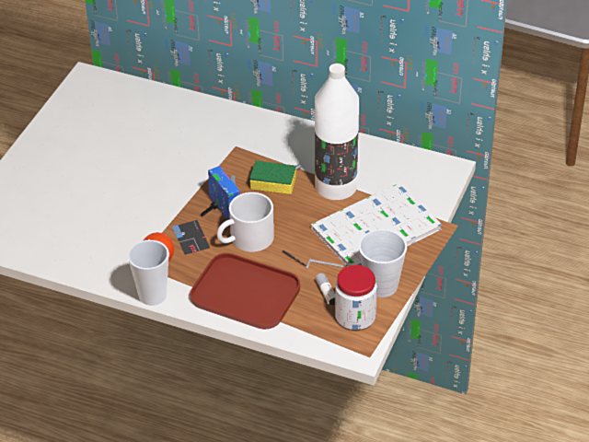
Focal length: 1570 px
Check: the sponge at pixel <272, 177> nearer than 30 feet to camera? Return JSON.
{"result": true}

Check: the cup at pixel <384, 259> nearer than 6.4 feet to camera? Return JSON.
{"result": false}

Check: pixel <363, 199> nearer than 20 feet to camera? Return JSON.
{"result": true}

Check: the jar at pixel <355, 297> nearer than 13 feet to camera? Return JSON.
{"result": true}

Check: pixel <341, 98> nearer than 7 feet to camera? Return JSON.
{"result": false}

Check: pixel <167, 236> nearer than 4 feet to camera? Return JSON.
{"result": false}

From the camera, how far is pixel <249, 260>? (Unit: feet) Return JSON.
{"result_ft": 10.2}

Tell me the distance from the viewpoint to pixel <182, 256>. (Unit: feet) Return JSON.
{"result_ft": 10.3}

